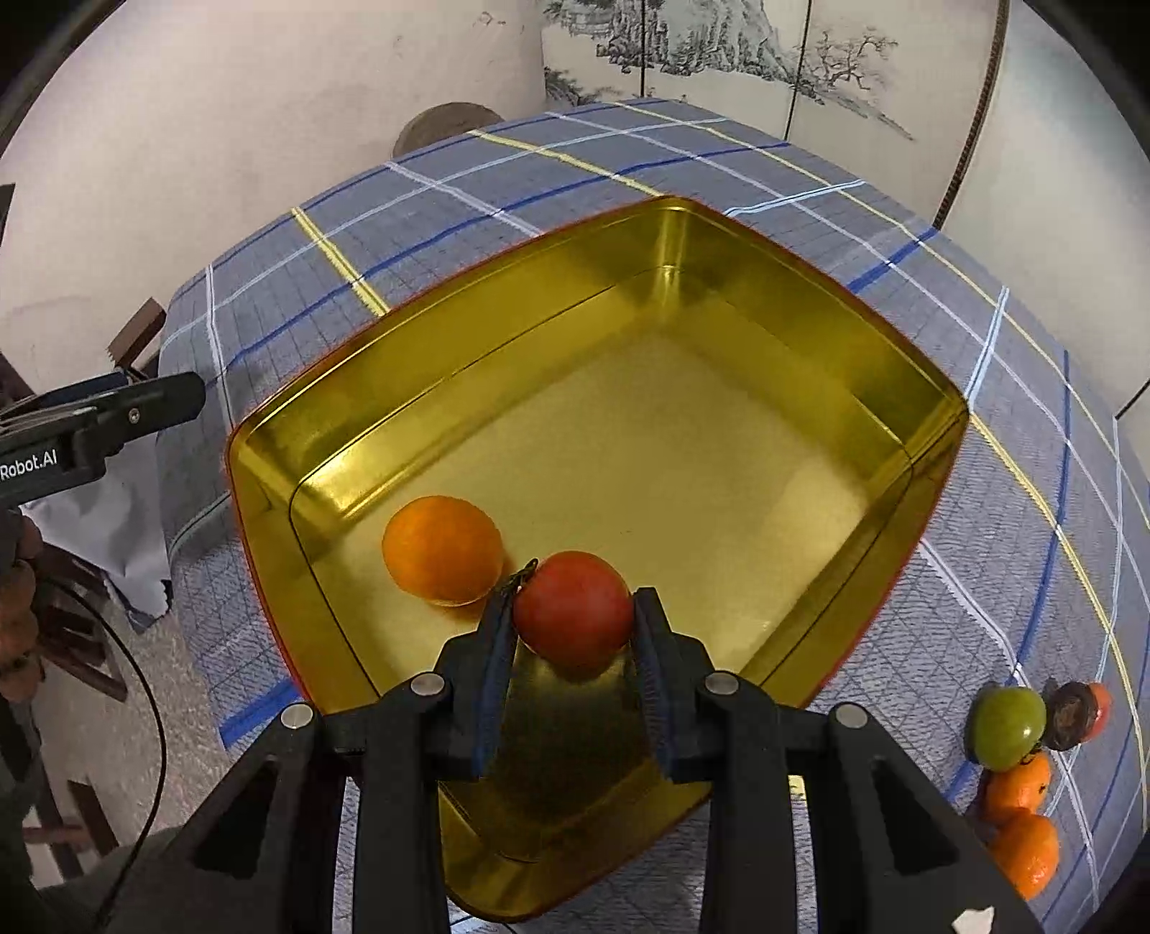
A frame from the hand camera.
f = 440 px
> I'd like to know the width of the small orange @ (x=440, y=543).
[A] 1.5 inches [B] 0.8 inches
[A] 1.5 inches
